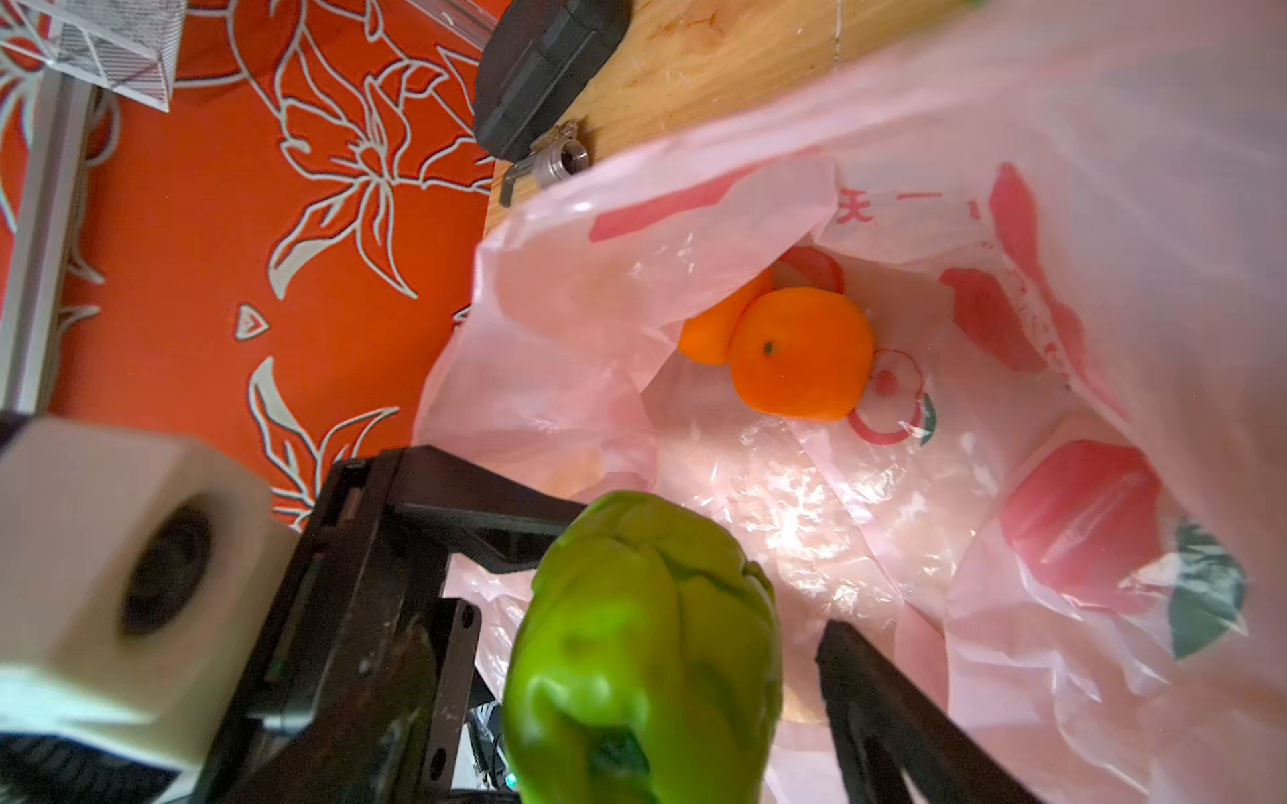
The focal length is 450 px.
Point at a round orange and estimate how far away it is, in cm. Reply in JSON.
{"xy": [802, 353], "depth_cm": 23.1}
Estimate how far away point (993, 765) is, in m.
0.061
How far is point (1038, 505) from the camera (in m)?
0.192
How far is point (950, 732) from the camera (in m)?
0.066
